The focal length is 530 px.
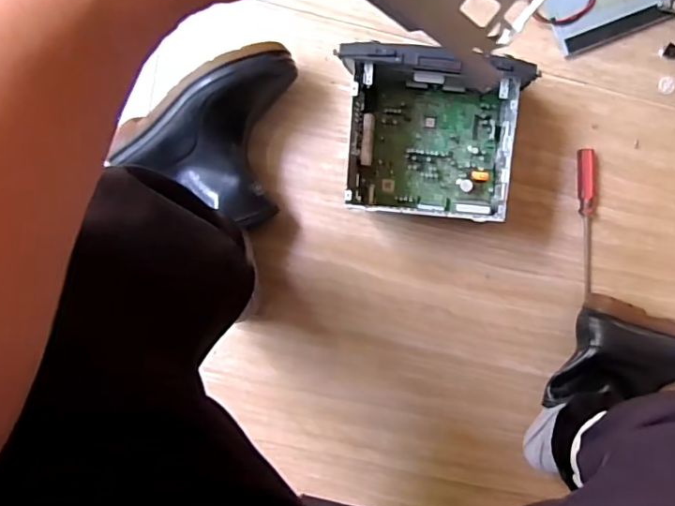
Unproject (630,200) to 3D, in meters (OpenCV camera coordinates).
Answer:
(0.388, -0.070, 0.643)

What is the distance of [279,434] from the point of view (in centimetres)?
74.4

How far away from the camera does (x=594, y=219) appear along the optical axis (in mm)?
645

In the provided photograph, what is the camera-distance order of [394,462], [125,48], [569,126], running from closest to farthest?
[125,48] < [569,126] < [394,462]

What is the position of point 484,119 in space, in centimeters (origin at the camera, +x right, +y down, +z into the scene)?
(18.4, -16.6, 64.0)

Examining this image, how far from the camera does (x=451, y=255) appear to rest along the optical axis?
683 mm

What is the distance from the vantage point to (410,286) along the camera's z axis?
69.1 centimetres

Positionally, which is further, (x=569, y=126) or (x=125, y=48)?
(x=569, y=126)

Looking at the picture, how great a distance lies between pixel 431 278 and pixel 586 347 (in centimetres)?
21.7

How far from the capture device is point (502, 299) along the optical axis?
0.675 m

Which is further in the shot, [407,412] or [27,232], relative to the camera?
[407,412]

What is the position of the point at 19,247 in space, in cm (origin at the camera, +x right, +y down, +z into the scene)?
(-10.7, -0.1, 21.0)

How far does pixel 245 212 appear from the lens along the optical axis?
26.74 inches

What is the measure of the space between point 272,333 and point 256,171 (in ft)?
0.685

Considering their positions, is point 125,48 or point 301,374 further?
point 301,374

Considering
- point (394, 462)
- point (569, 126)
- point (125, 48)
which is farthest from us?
point (394, 462)

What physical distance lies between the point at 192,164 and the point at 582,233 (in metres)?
0.492

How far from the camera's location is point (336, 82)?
69.7 cm

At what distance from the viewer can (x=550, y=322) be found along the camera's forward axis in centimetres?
65.8

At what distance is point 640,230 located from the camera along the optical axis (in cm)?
64.6

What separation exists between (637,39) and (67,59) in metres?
0.666

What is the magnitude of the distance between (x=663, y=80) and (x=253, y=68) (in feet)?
1.652

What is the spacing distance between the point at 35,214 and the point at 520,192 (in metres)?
0.568
